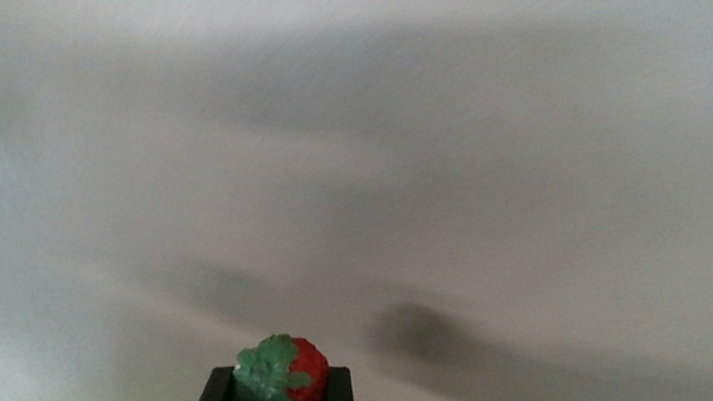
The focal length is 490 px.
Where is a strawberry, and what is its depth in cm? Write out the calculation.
Position in the image: (281, 390)
Endpoints: (234, 385), (326, 396)
Apparent span = sqrt((326 - 234)**2 + (396 - 385)**2) = 93 px
Actual span ~ 2.8 cm
Distance from the camera = focal length * actual span / apparent span = 490 * 2.8 / 93 = 14.8 cm
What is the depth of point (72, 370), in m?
0.316
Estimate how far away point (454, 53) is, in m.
0.153
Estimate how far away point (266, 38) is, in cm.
18.2
